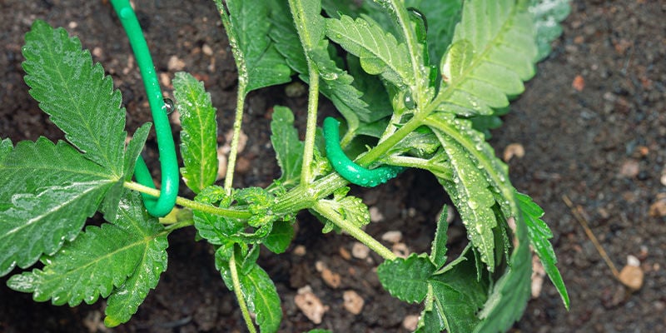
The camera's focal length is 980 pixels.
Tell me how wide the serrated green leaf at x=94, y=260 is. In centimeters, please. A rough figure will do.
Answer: 2 centimetres
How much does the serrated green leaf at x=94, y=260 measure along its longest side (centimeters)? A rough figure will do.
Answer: 3 centimetres
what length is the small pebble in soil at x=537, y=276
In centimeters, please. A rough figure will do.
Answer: 1 centimetre
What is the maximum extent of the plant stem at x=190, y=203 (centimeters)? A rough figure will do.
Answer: 3 centimetres
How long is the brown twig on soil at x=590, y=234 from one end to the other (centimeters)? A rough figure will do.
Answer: 3 centimetres
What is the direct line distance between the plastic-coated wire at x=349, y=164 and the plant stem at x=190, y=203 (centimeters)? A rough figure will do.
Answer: 3 centimetres
